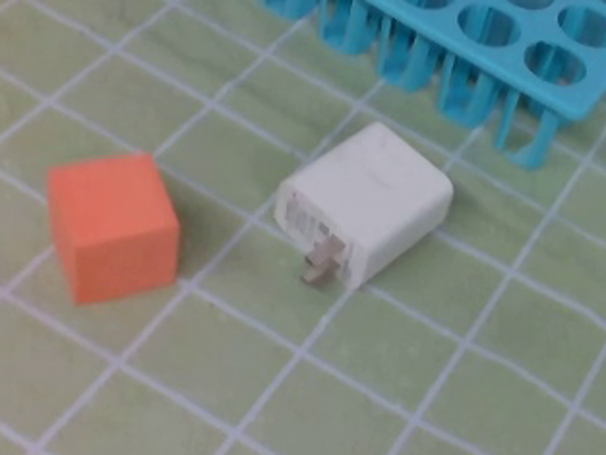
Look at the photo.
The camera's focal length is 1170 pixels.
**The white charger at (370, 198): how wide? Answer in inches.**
2 inches

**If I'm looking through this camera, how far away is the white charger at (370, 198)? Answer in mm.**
435 millimeters

